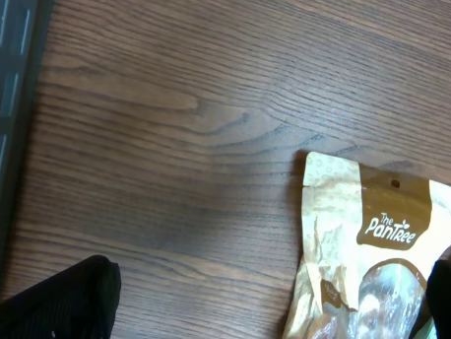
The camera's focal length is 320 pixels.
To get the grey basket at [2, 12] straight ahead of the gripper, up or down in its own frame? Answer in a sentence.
In the tool frame, the vertical direction toward the grey basket at [2, 12] is up.

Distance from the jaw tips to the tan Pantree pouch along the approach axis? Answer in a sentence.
Along the gripper's pointing direction, the tan Pantree pouch lies ahead of the fingertips by 12.4 centimetres.

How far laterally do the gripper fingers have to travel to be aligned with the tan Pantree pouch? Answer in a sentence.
Relative to the jaws, the side-to-side position of the tan Pantree pouch is 8.4 centimetres to the right.

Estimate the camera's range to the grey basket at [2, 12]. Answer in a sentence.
From the viewpoint of this photo, the grey basket is 15.8 centimetres away.

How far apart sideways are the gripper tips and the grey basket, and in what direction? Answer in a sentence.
The left-right offset of the grey basket with respect to the end effector is 13.2 centimetres to the left.

